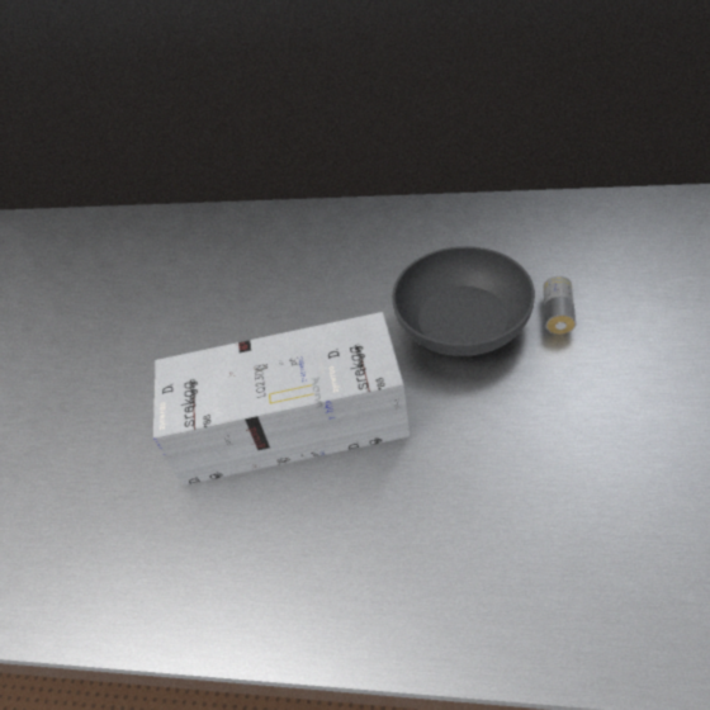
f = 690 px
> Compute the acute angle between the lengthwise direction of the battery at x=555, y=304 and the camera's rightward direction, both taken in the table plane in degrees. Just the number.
83
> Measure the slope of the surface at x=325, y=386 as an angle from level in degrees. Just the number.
0
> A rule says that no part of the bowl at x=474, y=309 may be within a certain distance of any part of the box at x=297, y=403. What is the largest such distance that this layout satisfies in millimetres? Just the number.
22
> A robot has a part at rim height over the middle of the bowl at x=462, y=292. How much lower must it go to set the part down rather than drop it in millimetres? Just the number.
31
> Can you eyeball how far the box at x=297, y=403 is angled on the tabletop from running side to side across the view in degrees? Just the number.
10
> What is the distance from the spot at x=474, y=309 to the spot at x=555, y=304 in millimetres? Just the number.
76
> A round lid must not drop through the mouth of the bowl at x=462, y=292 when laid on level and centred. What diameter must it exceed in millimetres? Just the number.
122
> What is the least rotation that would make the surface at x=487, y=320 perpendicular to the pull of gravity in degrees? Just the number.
0
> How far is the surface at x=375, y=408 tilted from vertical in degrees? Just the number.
0
